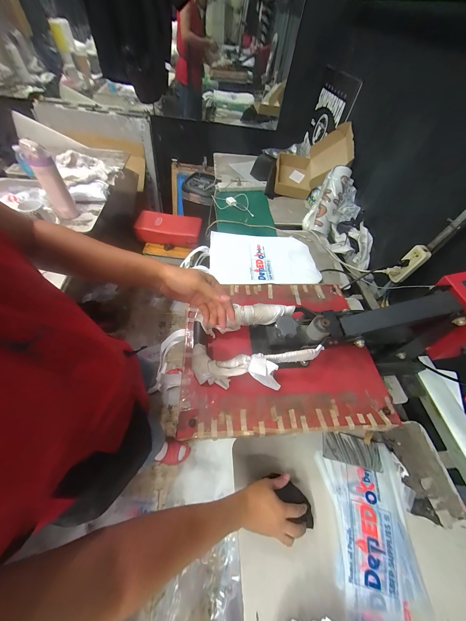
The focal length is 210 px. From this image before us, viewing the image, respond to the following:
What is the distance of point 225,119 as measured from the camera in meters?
2.005

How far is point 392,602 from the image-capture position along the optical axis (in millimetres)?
403

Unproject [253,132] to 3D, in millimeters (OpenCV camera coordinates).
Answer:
(158, -1382, 1628)

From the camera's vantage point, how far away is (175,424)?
1.219 meters

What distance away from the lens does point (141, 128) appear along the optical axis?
147.2cm

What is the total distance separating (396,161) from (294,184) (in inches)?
21.05

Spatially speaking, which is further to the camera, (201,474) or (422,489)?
(201,474)

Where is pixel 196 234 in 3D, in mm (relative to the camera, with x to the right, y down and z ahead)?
(-231, -482, 1338)

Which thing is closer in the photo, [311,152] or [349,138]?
[349,138]

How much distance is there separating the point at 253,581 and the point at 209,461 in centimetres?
81.4

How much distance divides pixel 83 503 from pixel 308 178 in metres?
1.733

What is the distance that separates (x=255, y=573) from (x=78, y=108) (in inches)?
92.99

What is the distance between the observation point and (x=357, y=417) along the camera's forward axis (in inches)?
17.49

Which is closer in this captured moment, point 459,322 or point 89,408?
point 89,408

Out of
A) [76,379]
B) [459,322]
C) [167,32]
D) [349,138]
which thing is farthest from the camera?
[167,32]

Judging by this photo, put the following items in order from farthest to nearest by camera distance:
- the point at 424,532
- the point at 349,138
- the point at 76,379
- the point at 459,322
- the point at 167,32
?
1. the point at 167,32
2. the point at 349,138
3. the point at 424,532
4. the point at 459,322
5. the point at 76,379

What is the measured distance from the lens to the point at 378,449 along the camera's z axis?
554 millimetres

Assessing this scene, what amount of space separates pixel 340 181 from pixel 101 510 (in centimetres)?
140.6

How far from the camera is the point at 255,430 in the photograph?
16.46 inches

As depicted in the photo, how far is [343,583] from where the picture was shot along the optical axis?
0.411 meters

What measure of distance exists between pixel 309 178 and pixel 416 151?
1.739 feet

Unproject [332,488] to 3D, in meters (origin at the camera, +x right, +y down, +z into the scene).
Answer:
(0.236, 0.424, 0.499)

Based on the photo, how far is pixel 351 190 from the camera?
106.1 centimetres
